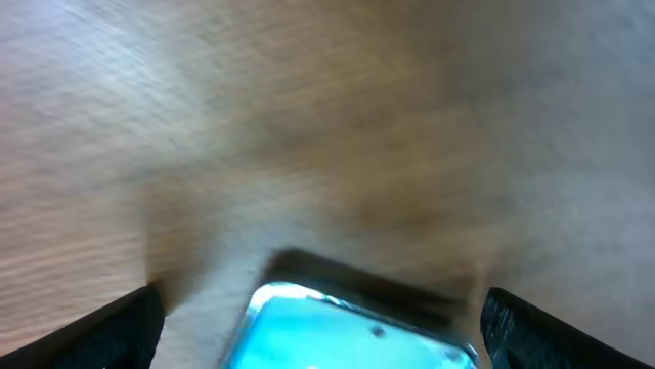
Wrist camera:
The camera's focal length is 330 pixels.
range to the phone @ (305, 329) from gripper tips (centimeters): 1.3
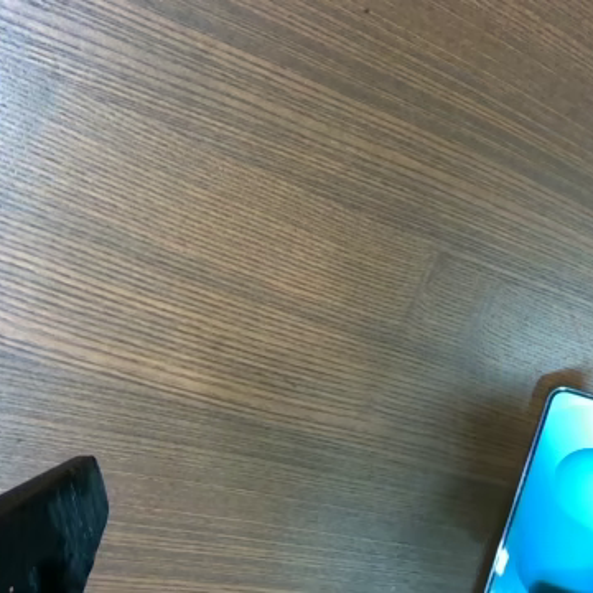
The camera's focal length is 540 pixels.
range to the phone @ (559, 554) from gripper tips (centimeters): 24.9
